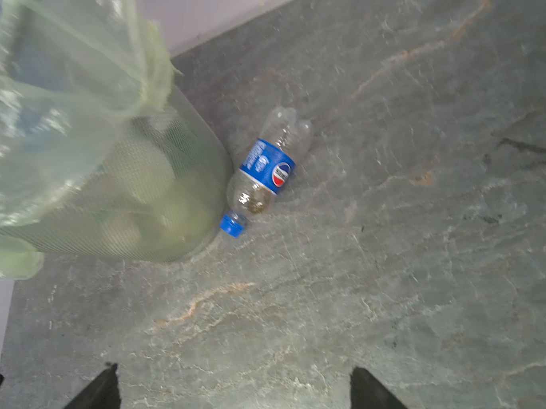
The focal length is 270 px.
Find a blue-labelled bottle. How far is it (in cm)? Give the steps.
Location: (281, 147)
Opposite edges: (244, 161), (284, 184)
Apparent size = √((284 − 244)² + (184 − 161)²) = 46 px
Real size ≈ 5.5 cm
Depth = focal length × real size ÷ apparent size = 270 × 5.5 ÷ 46 = 32.3 cm
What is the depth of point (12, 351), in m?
0.567
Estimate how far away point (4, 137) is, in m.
0.137
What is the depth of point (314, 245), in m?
0.324
